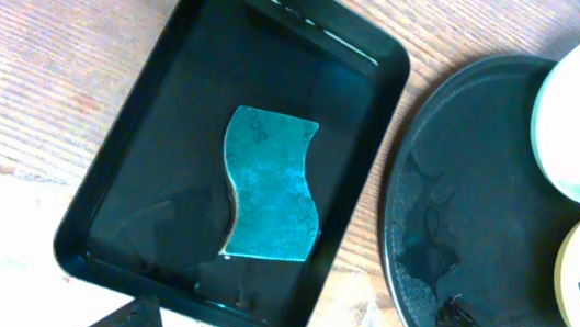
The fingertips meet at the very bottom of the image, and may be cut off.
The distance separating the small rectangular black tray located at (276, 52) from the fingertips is 265 mm.
